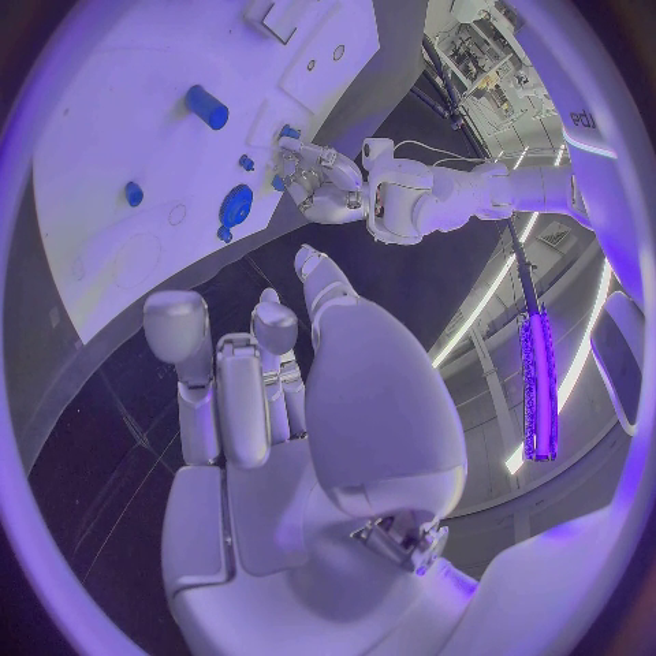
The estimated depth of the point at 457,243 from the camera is 98.6 centimeters.
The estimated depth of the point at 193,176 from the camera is 14.4 centimeters.
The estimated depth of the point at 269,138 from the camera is 19.1 centimeters.
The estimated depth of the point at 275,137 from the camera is 19.7 centimeters.
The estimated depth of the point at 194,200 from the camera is 16.9 centimeters.
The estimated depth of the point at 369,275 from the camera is 106.6 centimeters.
